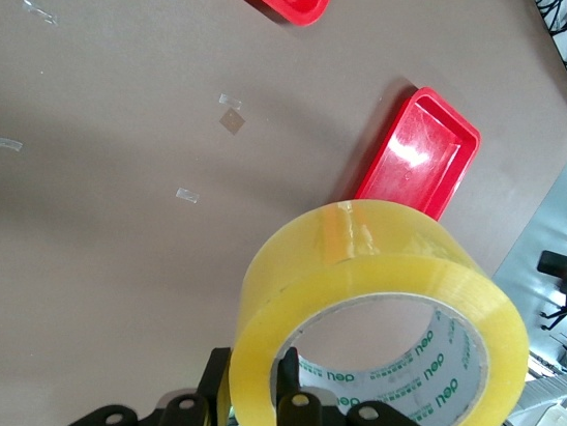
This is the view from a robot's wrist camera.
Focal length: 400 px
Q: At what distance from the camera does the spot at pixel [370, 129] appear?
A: around 673mm
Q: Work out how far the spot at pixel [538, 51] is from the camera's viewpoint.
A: around 856mm
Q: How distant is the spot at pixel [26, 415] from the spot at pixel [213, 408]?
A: around 569mm
